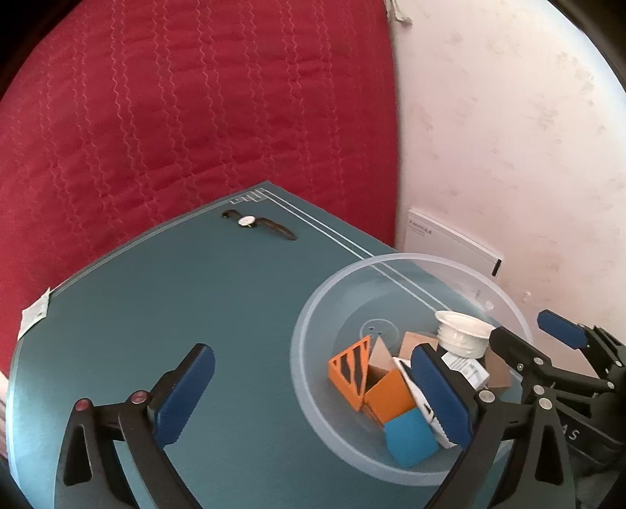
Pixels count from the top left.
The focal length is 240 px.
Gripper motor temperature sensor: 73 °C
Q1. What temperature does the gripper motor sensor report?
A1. 73 °C

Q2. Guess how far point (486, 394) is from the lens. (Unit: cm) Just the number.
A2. 6.2

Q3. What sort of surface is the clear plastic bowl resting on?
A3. A flat teal surface with white lines

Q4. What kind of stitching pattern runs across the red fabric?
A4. Wavy lines

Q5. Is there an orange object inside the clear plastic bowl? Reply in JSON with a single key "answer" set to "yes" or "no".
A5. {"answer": "yes"}

